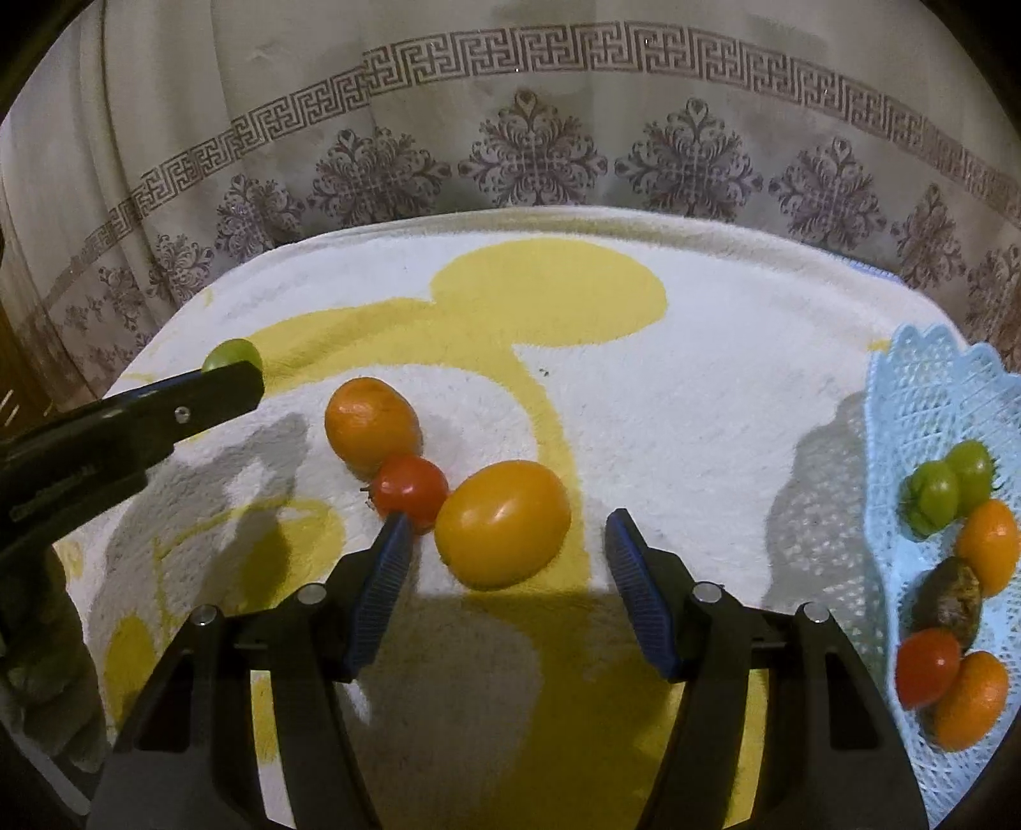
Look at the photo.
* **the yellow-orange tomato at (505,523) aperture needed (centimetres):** 4.2
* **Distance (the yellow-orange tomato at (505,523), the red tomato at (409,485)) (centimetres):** 3.9
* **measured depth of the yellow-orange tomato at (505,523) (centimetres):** 10.5
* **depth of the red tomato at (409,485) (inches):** 5.0
